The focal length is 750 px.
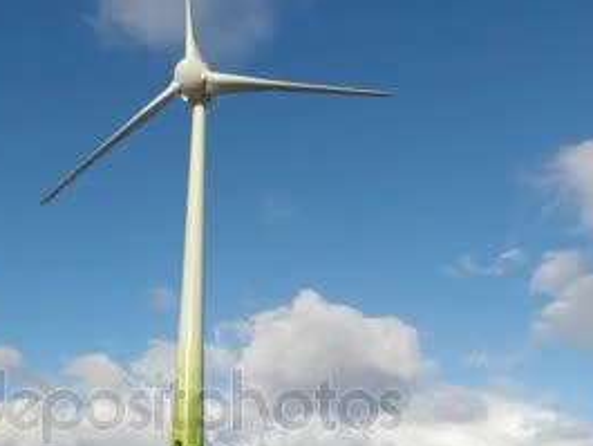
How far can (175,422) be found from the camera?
6639cm

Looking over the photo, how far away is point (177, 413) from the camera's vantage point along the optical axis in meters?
66.5

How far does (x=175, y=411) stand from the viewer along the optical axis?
66.8 metres

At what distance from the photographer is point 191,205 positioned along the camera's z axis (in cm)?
7379
